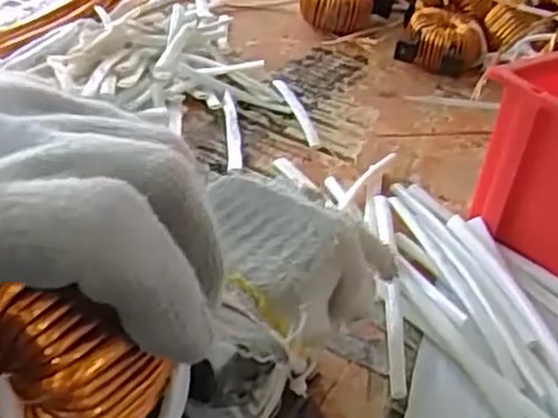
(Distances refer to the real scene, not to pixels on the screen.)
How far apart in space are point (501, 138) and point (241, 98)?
0.249 meters

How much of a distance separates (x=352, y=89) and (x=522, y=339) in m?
0.320

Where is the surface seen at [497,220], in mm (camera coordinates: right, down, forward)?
(144, 8, 491)

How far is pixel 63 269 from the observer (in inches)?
6.82

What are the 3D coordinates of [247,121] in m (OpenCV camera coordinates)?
(-0.027, -0.073, 0.622)

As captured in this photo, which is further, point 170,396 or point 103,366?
point 170,396

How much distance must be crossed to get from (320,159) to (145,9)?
0.929 feet

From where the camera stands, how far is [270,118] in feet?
2.047

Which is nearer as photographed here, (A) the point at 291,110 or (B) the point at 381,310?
(B) the point at 381,310

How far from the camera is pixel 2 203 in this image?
0.557 feet

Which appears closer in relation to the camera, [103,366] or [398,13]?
[103,366]

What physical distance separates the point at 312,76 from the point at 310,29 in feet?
0.311

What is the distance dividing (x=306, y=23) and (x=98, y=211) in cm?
63.6

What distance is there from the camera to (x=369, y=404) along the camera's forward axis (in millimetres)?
390

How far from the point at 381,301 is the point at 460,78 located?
33.9 cm

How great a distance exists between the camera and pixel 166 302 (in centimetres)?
18.2

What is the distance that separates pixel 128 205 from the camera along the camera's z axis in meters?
0.176

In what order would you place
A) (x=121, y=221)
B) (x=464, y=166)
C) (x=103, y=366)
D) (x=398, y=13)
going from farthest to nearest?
(x=398, y=13) → (x=464, y=166) → (x=103, y=366) → (x=121, y=221)

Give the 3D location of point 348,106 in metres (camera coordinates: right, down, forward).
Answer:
(0.062, -0.091, 0.658)

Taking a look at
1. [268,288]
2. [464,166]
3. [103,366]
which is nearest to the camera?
[103,366]

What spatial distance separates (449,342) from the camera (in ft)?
1.379

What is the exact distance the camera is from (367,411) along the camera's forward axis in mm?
386

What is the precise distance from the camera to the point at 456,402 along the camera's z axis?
0.396m
